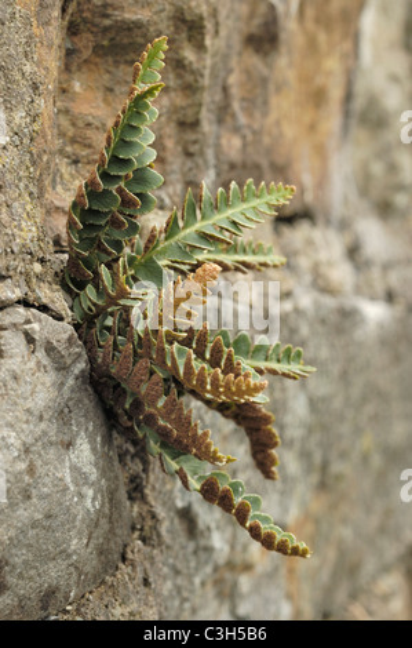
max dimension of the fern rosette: 14.0 cm.
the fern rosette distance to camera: 30.8 cm.
